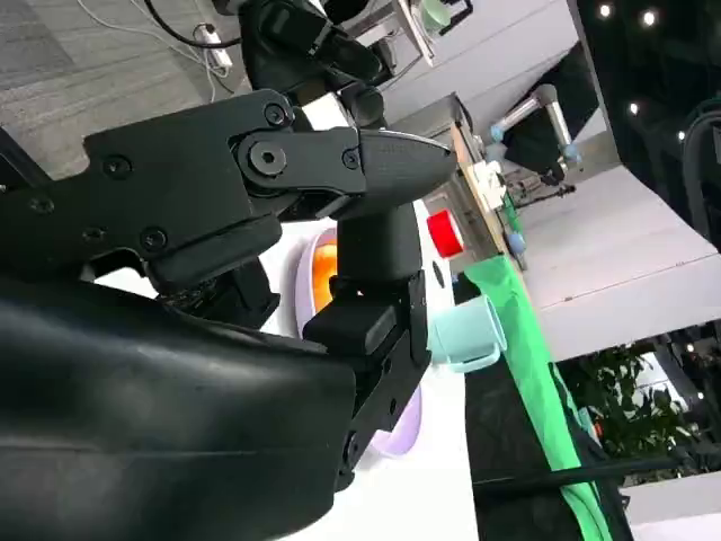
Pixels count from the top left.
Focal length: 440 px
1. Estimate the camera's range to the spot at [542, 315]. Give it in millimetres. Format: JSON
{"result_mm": 2600}
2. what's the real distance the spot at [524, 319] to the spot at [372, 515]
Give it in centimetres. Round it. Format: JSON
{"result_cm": 88}
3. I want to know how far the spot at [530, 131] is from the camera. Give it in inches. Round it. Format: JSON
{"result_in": 112}
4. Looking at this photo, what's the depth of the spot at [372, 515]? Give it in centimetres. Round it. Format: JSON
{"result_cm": 32}
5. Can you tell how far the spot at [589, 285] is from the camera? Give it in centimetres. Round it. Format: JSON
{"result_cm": 254}
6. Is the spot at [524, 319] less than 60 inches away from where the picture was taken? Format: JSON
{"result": true}
